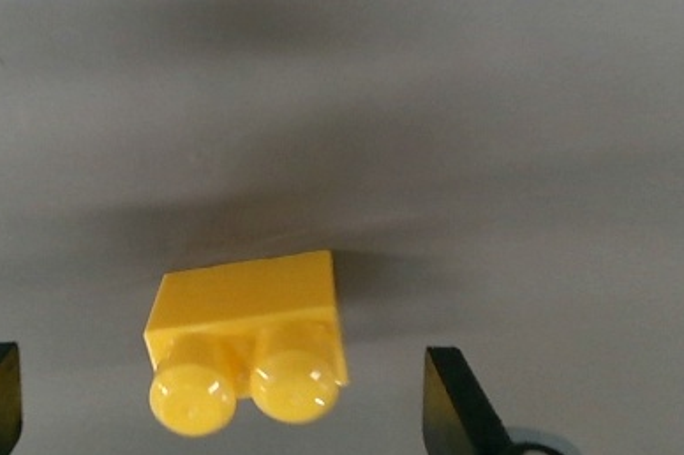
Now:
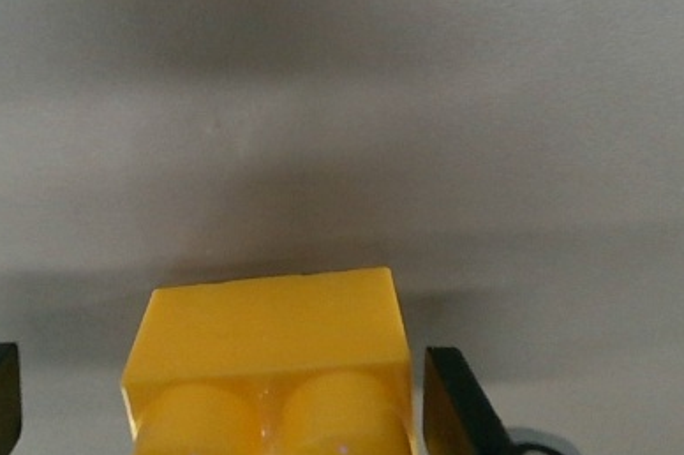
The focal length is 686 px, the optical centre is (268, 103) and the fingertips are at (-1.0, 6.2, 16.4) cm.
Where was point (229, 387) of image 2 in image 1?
[218, 335]
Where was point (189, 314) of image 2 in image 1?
[189, 289]
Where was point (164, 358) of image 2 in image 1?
[173, 318]
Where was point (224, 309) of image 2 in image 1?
[213, 284]
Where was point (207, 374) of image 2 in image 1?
[204, 327]
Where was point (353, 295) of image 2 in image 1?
[303, 271]
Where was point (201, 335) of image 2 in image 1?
[200, 304]
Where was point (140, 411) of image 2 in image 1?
[159, 353]
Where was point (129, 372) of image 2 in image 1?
[149, 327]
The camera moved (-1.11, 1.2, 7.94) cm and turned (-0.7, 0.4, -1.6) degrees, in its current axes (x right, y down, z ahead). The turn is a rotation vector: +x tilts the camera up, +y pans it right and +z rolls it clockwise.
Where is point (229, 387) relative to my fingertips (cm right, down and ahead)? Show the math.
Match in image 1: (218, 335)
Lens distortion: small
Corrected for the turn = (218, 335) rotated by (0.7, -0.4, 1.6) degrees = (207, 324)
Disparity in y = 324 - 387 = -63 px
Pixels from centre = 324 - 103 = 221 px
Depth = (focal length * move down - pixels from centre * move ahead) / disparity = (686 * 1.2 - 221 * 7.94) / (-63) = (823.2 - 1754.74) / (-63) = -931.54 / (-63) = 14.8 cm
Right of the camera = (x - centre x) * depth / focal length = (229 - 268) * 14.8 / 686 = -0.8 cm
Down from the camera = (y - centre y) * depth / focal length = (387 - 103) * 14.8 / 686 = 6.1 cm
From the fingertips = (right, down, depth) - fingertips = (-0.8, 6.1, 14.8) - (-1.0, 6.2, 16.4) = (0.2, -0.1, -1.6) cm
Would the fingertips close on that exact spot? yes
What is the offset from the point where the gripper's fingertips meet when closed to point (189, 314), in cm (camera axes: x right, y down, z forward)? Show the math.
Match in image 1: (189, 289)
Lens distortion: small
Corrected for the turn = (189, 289) rotated by (0.7, -0.4, 1.6) degrees = (179, 278)
Disparity in y = 278 - 314 = -36 px
Pixels from centre = 278 - 103 = 175 px
Depth = (focal length * move down - pixels from centre * move ahead) / disparity = (686 * 1.2 - 175 * 7.94) / (-36) = (823.2 - 1389.5) / (-36) = -566.3 / (-36) = 15.7 cm
Right of the camera = (x - centre x) * depth / focal length = (189 - 268) * 15.7 / 686 = -1.8 cm
Down from the camera = (y - centre y) * depth / focal length = (314 - 103) * 15.7 / 686 = 4.8 cm
From the fingertips = (right, down, depth) - fingertips = (-1.8, 4.8, 15.7) - (-1.0, 6.2, 16.4) = (-0.8, -1.4, -0.7) cm
Would the fingertips close on that exact spot? maybe
